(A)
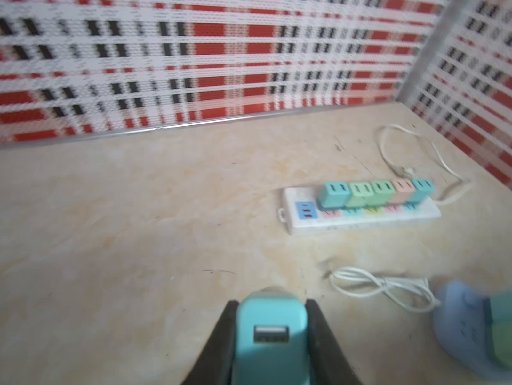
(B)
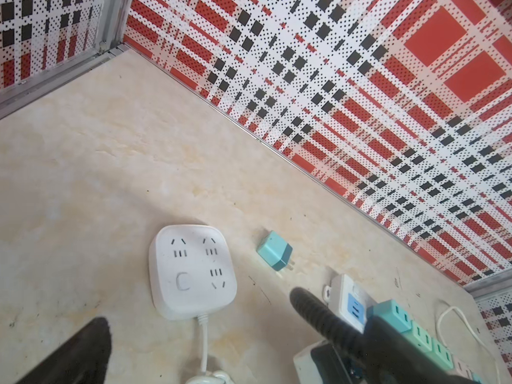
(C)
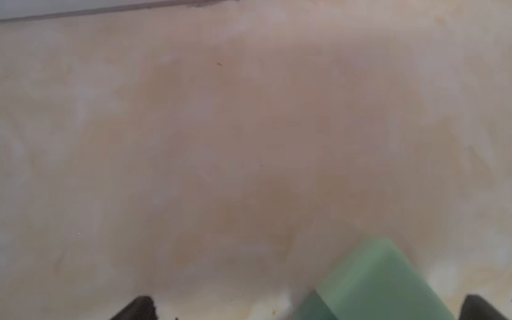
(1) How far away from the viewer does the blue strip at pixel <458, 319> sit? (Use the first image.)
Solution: ~279 millimeters.
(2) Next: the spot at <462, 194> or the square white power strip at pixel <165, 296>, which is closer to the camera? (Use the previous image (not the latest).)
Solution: The square white power strip at pixel <165, 296>.
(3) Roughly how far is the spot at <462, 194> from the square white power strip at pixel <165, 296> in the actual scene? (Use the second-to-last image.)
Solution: ~759 millimeters.
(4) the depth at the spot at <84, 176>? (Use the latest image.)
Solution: ~146 millimeters.
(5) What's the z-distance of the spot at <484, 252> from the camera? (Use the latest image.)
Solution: ~130 millimeters.
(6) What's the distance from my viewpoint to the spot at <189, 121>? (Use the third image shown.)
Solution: ~147 millimeters.
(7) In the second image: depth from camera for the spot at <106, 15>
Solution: ~480 millimeters.
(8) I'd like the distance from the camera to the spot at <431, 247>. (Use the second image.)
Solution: ~820 millimeters.
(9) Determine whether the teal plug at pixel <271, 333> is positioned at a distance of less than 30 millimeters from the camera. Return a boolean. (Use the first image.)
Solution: False
